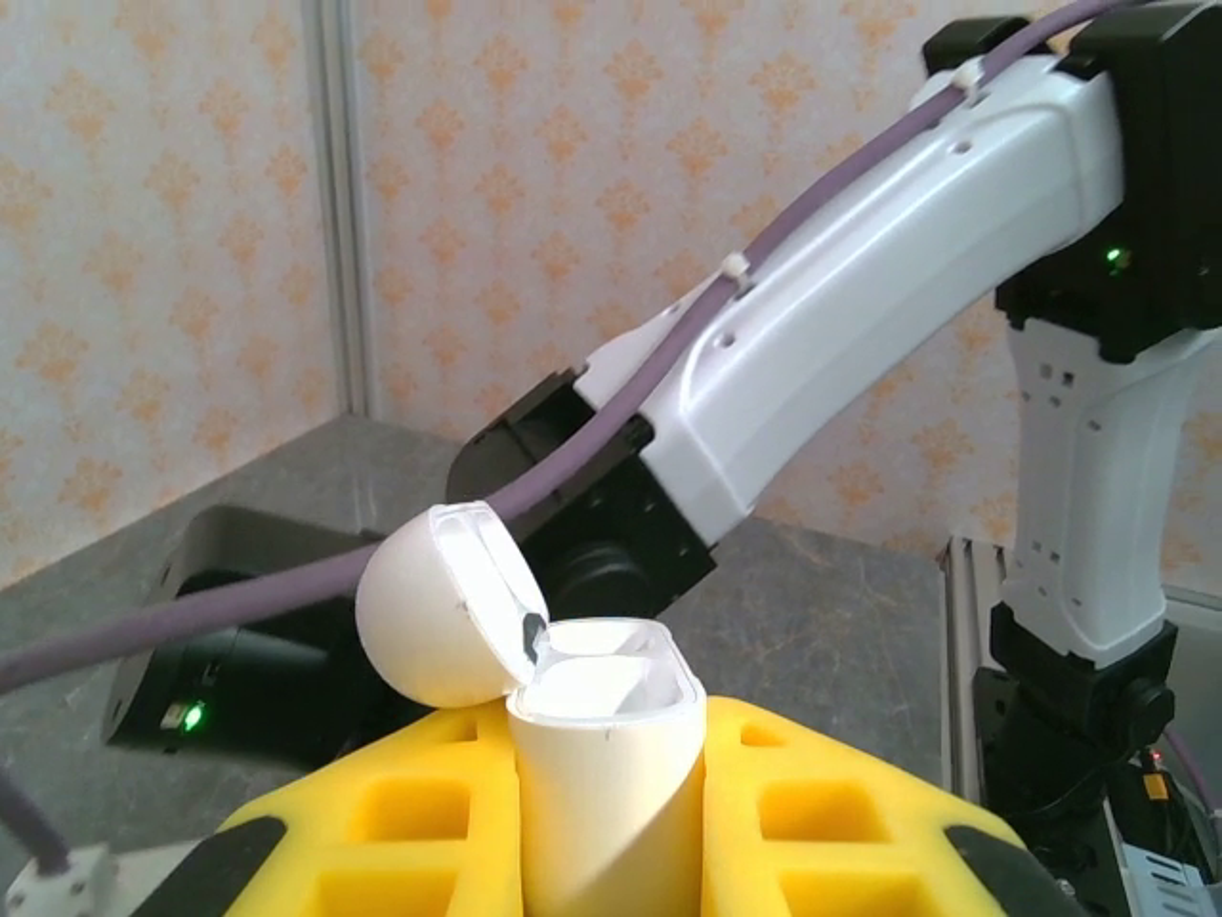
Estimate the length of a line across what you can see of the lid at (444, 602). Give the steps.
Actual span ≈ 1.9 cm
Edge pixels: (406, 526), (491, 697)
Apparent span = √((491 − 406)² + (697 − 526)²) = 191 px
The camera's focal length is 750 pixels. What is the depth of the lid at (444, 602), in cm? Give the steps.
Distance = focal length × actual span / apparent span = 750 × 1.9 / 191 = 7.5 cm
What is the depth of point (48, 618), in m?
0.562
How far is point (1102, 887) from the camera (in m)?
0.415
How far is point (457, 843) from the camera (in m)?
0.061
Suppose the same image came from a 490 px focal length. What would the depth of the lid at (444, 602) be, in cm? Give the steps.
Distance = focal length × actual span / apparent span = 490 × 1.9 / 191 = 4.9 cm
